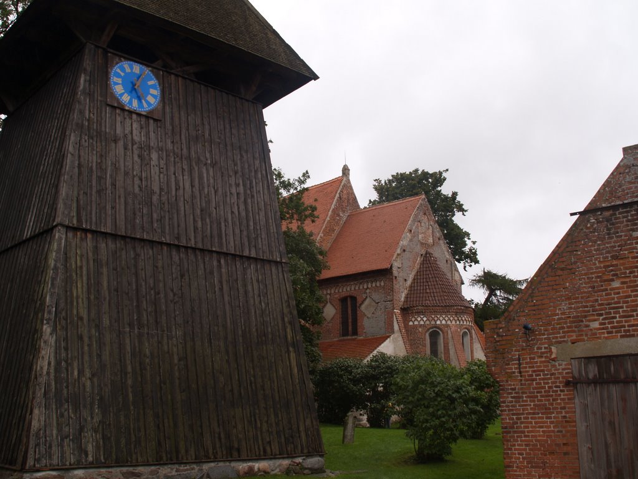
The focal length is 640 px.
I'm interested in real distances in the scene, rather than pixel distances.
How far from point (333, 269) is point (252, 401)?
16001 mm

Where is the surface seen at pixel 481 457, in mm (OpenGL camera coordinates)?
(3836, -5127, -14961)

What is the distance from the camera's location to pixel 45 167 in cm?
1259

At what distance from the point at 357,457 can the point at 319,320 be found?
25.4 feet

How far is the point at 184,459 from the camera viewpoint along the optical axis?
11.2m

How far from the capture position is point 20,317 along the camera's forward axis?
1157 cm

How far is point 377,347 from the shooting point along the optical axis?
82.2 ft

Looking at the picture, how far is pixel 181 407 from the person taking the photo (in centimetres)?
1163

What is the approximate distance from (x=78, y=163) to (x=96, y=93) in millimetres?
1713

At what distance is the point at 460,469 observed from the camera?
13.6 metres

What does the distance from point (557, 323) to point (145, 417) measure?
7.10 meters

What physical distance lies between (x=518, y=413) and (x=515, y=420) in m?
0.12

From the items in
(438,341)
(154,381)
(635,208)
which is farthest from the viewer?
(438,341)

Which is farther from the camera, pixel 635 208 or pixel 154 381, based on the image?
pixel 154 381

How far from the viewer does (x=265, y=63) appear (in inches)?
591

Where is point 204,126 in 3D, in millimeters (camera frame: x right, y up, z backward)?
(-2588, 2532, -14305)

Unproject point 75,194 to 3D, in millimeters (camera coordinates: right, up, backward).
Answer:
(-4451, 824, -11594)

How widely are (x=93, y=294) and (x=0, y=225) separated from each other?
4154mm

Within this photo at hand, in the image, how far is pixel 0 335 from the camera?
1209 centimetres

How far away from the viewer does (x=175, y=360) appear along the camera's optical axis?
39.1ft

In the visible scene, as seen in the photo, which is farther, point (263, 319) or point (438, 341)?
point (438, 341)

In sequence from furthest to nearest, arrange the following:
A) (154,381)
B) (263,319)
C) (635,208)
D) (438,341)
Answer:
(438,341)
(263,319)
(154,381)
(635,208)

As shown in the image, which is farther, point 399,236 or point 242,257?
point 399,236
